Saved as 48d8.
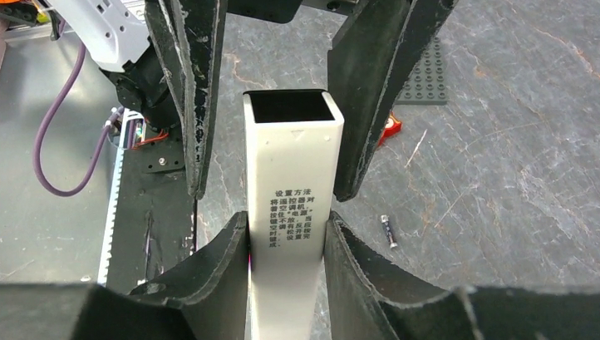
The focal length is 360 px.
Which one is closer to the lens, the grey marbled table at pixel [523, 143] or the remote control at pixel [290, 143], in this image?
The grey marbled table at pixel [523, 143] and the remote control at pixel [290, 143] differ in depth, and the closer of them is the remote control.
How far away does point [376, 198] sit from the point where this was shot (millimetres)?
Measured from the camera, point [376, 198] is 475 millimeters away.
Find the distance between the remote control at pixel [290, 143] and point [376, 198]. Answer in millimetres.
Between the remote control at pixel [290, 143] and point [376, 198], the distance is 387 millimeters.
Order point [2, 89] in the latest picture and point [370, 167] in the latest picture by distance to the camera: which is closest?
Of point [2, 89] in the latest picture and point [370, 167] in the latest picture, the camera is closer to point [370, 167] in the latest picture.
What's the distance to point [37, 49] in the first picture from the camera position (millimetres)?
The depth at point [37, 49] in the first picture is 691 millimeters.
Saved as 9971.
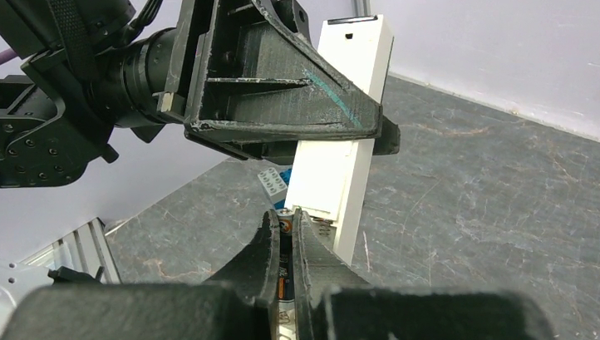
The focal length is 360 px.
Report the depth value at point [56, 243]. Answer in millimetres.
In camera coordinates, point [56, 243] has a depth of 665 millimeters.
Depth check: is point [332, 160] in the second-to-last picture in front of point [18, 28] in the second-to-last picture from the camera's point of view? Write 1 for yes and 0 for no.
1
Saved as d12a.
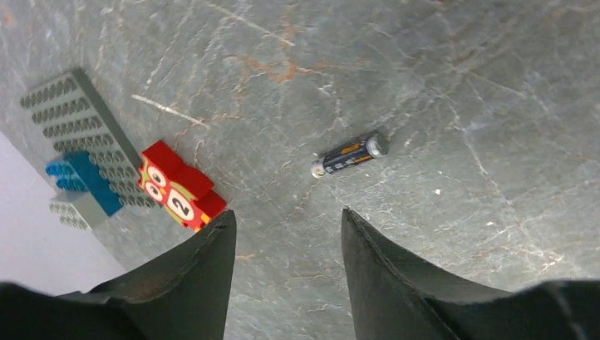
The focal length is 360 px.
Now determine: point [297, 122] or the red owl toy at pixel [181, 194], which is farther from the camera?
Between the red owl toy at pixel [181, 194] and point [297, 122], the one that lies farther from the camera is the red owl toy at pixel [181, 194].
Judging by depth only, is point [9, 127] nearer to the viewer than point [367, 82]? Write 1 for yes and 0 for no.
0
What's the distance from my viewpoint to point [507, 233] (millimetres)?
From where the picture was taken, point [507, 233] is about 158 millimeters away.
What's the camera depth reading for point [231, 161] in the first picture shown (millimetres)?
The z-distance from the camera to point [231, 161] in the first picture shown is 526 millimeters.
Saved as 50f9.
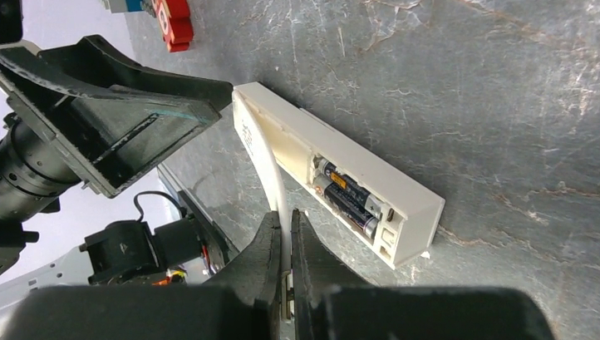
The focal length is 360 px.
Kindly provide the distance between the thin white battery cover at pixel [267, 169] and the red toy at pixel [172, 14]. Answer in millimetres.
In the real scene, the thin white battery cover at pixel [267, 169] and the red toy at pixel [172, 14] are separated by 229 millimeters, point to point.
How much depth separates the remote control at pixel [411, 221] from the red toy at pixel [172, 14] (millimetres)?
From the camera, the red toy at pixel [172, 14] is more distant than the remote control at pixel [411, 221] by 186 millimeters.
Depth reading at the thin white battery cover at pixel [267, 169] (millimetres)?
In this image, the depth of the thin white battery cover at pixel [267, 169] is roughly 169 millimeters.
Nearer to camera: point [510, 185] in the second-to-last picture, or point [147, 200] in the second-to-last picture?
When point [510, 185] in the second-to-last picture and point [147, 200] in the second-to-last picture are compared by distance to the camera, the closer is point [510, 185] in the second-to-last picture.
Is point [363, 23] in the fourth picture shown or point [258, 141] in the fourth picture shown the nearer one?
Of point [363, 23] in the fourth picture shown and point [258, 141] in the fourth picture shown, the shallower in depth is point [363, 23] in the fourth picture shown.
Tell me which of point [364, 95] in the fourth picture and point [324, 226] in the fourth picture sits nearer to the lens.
Between point [364, 95] in the fourth picture and point [324, 226] in the fourth picture, the one that comes first in depth is point [364, 95] in the fourth picture.
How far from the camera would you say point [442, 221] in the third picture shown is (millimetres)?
The distance from the camera to point [442, 221] in the third picture shown is 173 millimeters.
